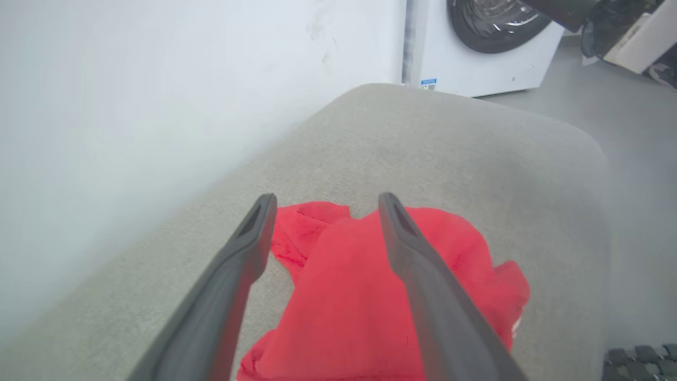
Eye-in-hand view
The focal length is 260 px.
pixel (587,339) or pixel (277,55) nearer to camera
Pixel (587,339).
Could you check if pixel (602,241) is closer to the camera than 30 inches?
Yes.
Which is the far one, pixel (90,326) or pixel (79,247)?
Pixel (79,247).
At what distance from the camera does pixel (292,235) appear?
11.9 inches.
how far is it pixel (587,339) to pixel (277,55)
26.9 inches.
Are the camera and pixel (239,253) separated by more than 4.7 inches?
No.
